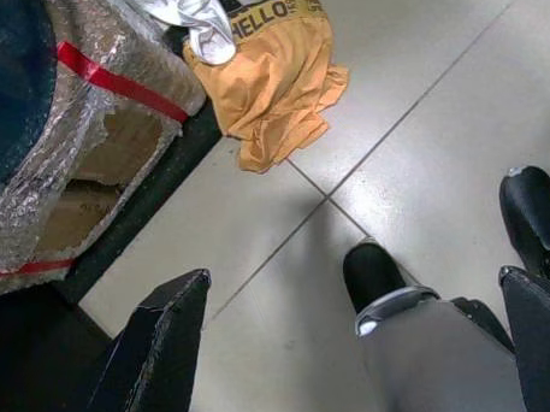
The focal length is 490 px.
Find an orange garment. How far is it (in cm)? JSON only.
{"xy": [268, 93], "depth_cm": 57.5}
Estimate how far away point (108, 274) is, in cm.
66.1
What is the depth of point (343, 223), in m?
0.635
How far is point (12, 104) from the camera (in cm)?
35.0
